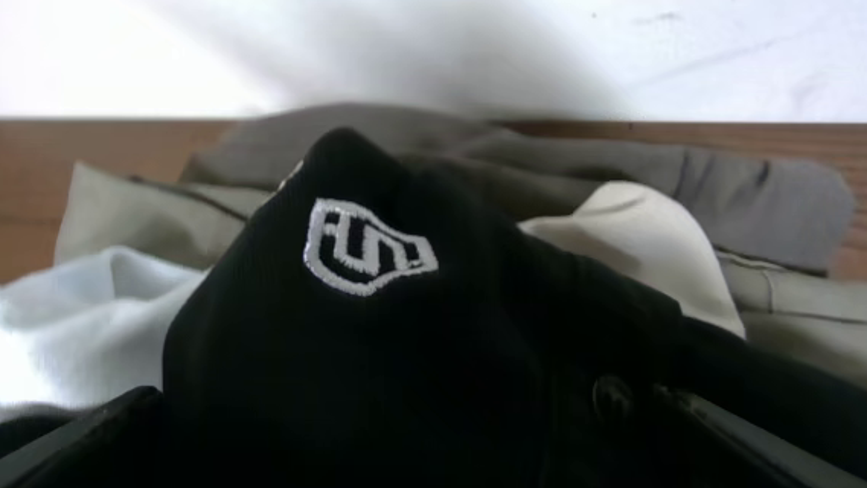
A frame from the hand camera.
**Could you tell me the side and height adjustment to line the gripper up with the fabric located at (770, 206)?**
11.0 centimetres right / 1.6 centimetres up.

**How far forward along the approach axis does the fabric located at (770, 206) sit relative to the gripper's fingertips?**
6.5 centimetres.

